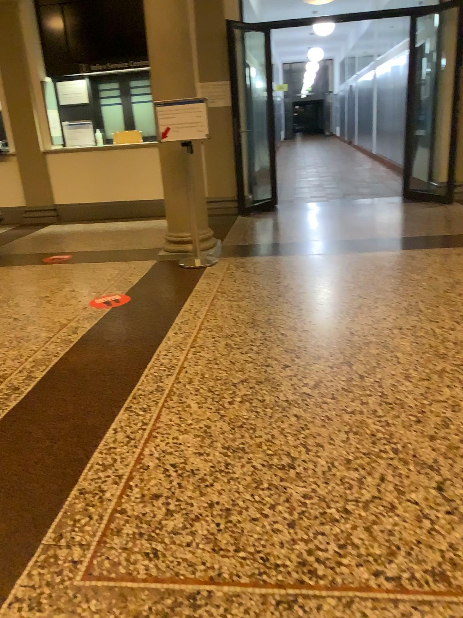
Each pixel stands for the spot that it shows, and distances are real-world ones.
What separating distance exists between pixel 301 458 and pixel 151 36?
376 centimetres

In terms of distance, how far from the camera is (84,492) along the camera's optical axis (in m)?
1.75

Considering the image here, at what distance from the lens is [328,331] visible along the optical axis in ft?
9.63

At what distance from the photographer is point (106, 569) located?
144cm

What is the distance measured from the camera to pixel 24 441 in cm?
207

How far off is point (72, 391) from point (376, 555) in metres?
1.58

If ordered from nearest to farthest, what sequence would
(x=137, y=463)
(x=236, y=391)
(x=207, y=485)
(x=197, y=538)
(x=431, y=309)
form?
(x=197, y=538)
(x=207, y=485)
(x=137, y=463)
(x=236, y=391)
(x=431, y=309)

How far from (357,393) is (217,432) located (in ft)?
2.17

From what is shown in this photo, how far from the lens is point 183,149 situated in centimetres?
441

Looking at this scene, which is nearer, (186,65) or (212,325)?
(212,325)

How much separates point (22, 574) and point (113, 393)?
1.02 m

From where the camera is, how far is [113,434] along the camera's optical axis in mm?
2078

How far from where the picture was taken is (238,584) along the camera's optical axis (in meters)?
1.36

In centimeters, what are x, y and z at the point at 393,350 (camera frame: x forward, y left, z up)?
(263, -84, -25)

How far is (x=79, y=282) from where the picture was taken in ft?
13.9

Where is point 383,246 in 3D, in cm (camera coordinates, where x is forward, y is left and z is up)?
(455, -136, 50)

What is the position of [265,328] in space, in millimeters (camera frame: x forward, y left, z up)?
(3029, -206, -154)

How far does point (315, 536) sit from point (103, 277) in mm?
3223

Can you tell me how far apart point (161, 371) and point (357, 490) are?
1.21 metres

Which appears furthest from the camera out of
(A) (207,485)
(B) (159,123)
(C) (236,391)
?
(B) (159,123)

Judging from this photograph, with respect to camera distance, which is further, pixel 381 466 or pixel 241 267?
pixel 241 267

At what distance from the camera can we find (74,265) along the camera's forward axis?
4.74 m

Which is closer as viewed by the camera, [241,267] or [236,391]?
[236,391]
